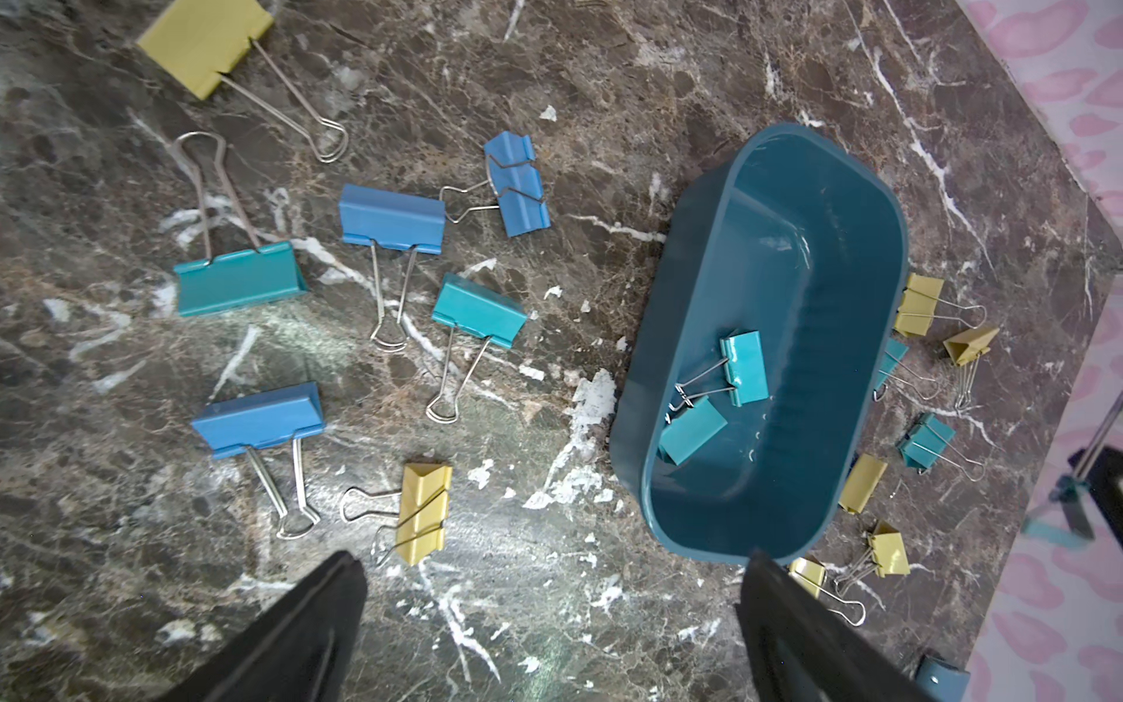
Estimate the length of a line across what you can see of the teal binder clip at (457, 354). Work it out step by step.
Physical span ≈ 8.1 cm
Endpoints: (428, 416), (489, 289)
Apparent span = √((489 - 428)² + (416 - 289)²) = 141 px
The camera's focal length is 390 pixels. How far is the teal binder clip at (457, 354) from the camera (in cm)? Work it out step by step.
Distance from the camera = focal length · physical span / apparent span = 390 · 8.1 / 141 = 22.4 cm
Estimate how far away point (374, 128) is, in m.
0.21
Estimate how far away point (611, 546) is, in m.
0.29
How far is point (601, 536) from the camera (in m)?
0.29
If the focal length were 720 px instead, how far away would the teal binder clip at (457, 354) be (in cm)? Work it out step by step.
Distance from the camera = focal length · physical span / apparent span = 720 · 8.1 / 141 = 41.4 cm
